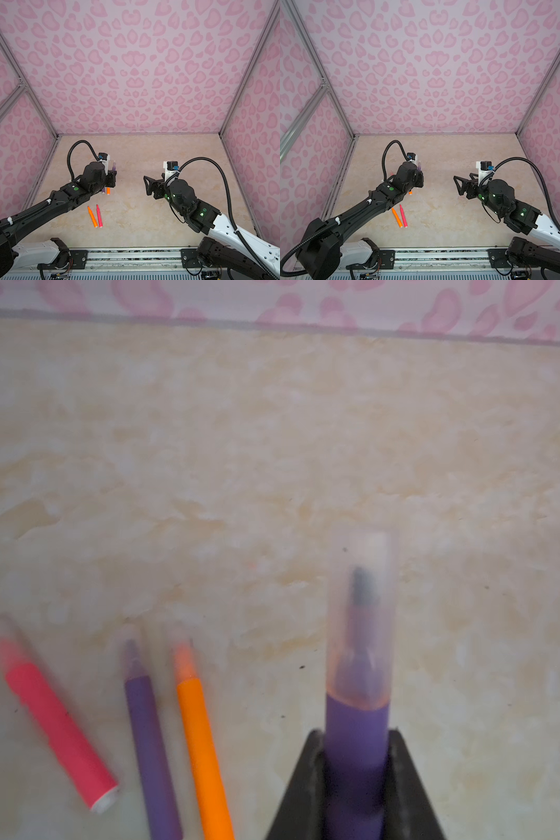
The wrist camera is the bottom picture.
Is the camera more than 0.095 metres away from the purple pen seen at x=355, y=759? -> no
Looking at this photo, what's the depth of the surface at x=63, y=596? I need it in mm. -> About 288 millimetres.
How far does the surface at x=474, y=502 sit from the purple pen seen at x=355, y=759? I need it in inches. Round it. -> Looks like 13 inches.
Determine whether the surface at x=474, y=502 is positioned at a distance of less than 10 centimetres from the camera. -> no
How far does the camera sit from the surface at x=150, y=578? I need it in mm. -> The surface at x=150, y=578 sits about 294 millimetres away.
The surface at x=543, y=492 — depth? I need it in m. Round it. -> It's roughly 0.34 metres from the lens.
